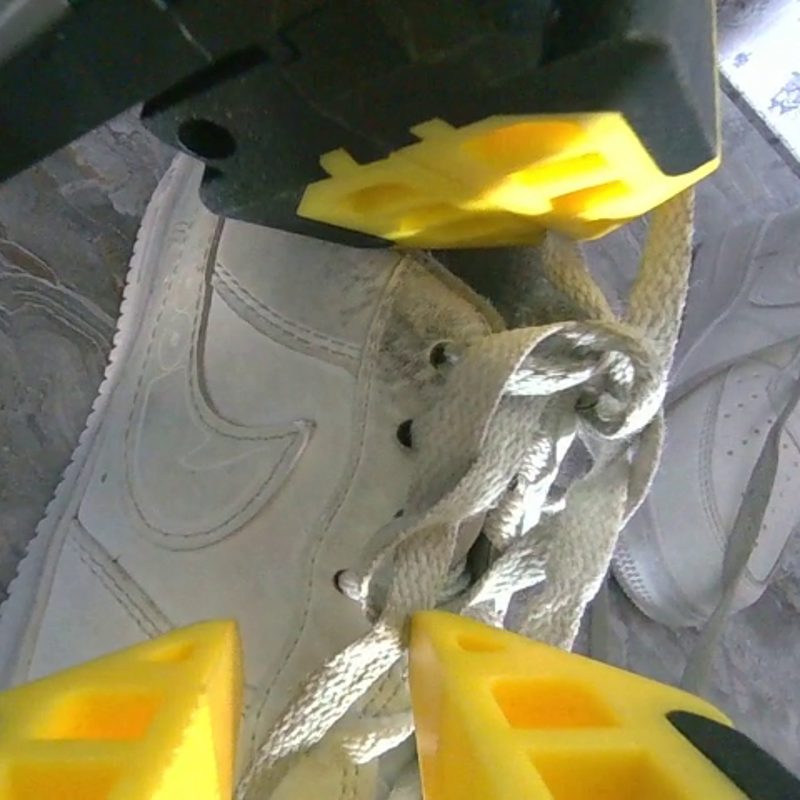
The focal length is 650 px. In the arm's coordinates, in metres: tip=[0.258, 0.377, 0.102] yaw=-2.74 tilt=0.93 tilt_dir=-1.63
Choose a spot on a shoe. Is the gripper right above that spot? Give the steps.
Shoe: at (772, 275)
Spot straight below the gripper: (303, 647)
Error right in the picture ≈ 0.279 m
Error up in the picture ≈ 0.165 m
Picture right, in the arm's axes = (cos(yaw), sin(yaw)) = (cos(-2.74), sin(-2.74)) = (-0.920, -0.391)
Picture up, in the arm's axes = (-sin(yaw), cos(yaw)) = (0.391, -0.920)
Move = error right * picture right + error up * picture up = 0.279 * (-0.920, -0.391) + 0.165 * (0.391, -0.920) = (-0.192, -0.261) m
Target = tip + move = (0.258, 0.377) + (-0.192, -0.261) = (0.066, 0.116) m
Distance to move = sqrt((-0.192)^2 + (-0.261)^2) = 0.324 m
Lined up (within 0.02 m)? 0.324 >= 0.02, so no
